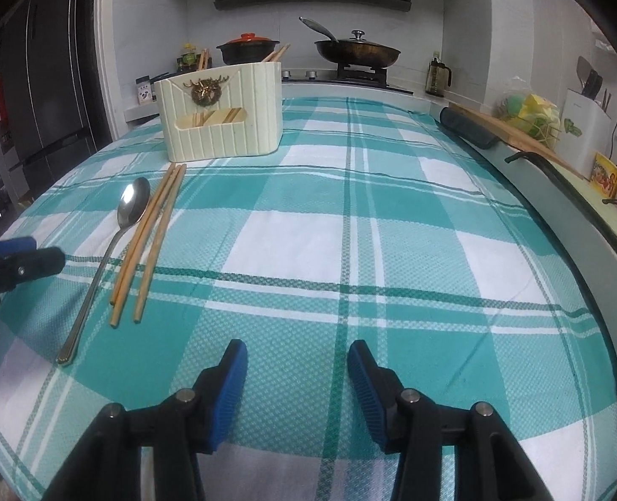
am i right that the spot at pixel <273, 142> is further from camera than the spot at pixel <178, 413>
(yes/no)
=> yes
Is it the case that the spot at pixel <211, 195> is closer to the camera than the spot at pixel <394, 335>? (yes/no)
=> no
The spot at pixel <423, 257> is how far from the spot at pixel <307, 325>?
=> 9.9 centimetres
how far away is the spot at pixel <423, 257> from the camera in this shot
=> 17.3 centimetres
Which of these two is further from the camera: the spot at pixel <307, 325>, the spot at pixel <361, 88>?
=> the spot at pixel <361, 88>
